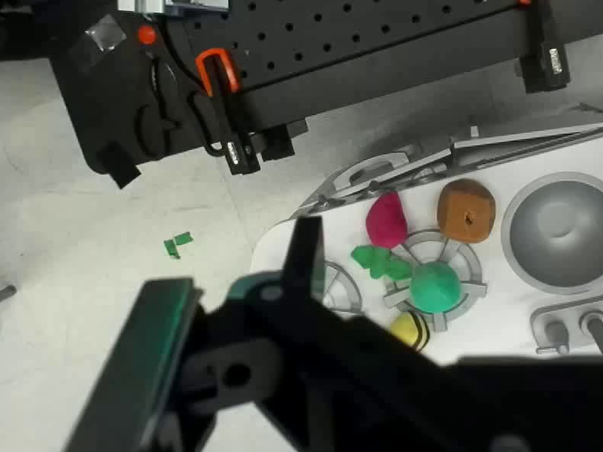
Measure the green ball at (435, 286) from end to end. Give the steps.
True size ≈ 6.4 cm
Opposite edges: (435, 262), (435, 312)
Size in pixels = 312 - 262 = 50 px
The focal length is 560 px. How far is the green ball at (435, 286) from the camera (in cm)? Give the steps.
Distance = focal length × true size / size in pixels = 560 × 6.4 / 50 = 71.7 cm
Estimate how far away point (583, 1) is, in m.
0.448
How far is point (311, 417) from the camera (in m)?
0.100
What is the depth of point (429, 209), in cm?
75.1
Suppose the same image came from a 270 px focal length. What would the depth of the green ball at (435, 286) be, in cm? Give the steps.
Distance = focal length × true size / size in pixels = 270 × 6.4 / 50 = 34.6 cm
